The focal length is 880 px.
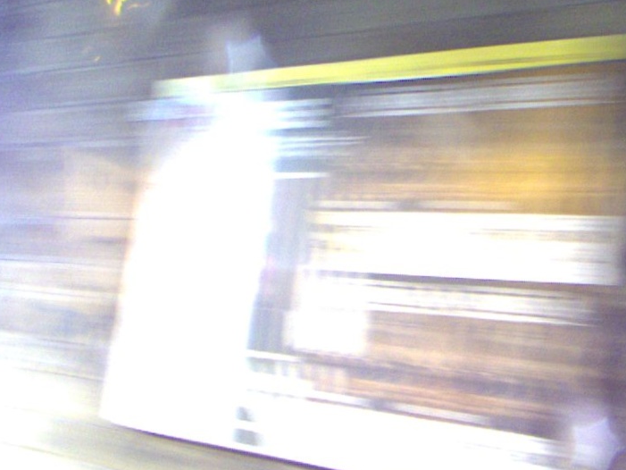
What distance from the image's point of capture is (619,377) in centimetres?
311

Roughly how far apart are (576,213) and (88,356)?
9.26 feet

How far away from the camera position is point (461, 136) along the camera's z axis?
149 inches

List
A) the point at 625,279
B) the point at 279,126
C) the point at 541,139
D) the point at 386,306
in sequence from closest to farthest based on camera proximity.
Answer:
1. the point at 625,279
2. the point at 541,139
3. the point at 386,306
4. the point at 279,126

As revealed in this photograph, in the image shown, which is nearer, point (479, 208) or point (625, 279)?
point (625, 279)

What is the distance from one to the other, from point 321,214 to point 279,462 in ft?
3.61

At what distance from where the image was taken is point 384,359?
376 cm

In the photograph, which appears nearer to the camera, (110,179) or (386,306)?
(386,306)

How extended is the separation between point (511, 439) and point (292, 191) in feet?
5.25

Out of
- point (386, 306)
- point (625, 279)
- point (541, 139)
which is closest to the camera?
point (625, 279)

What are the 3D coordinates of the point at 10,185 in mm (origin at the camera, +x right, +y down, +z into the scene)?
(-1817, -265, 5685)

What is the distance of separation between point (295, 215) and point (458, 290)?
0.98 metres

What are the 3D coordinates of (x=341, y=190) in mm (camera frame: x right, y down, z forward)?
(139, -186, 4067)

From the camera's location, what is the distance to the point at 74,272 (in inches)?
202

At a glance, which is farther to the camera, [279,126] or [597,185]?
[279,126]

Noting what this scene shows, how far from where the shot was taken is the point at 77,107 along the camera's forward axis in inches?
213

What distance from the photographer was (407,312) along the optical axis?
3708mm

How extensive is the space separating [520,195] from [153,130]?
224 cm

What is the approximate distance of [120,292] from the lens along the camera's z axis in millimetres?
4889

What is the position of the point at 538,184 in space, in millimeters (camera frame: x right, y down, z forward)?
(890, -194, 3474)

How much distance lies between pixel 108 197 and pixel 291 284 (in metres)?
1.46

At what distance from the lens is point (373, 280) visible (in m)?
3.87

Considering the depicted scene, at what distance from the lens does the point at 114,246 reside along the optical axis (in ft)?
16.2
